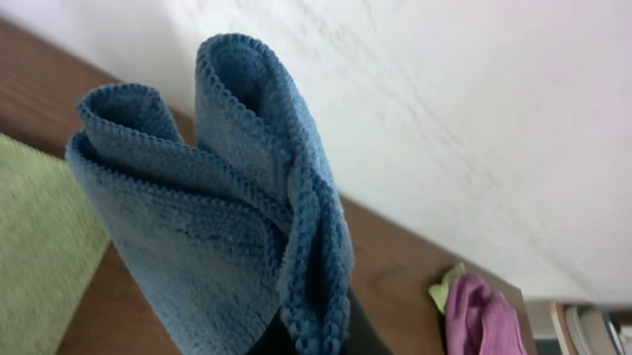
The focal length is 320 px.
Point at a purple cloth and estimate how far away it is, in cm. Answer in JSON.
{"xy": [481, 319], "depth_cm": 50.1}
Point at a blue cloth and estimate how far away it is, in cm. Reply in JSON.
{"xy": [220, 210], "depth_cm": 10.3}
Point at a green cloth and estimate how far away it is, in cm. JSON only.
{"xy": [53, 238], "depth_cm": 18.5}
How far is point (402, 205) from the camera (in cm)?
52.6
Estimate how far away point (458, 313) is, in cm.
50.8
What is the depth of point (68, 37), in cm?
25.9
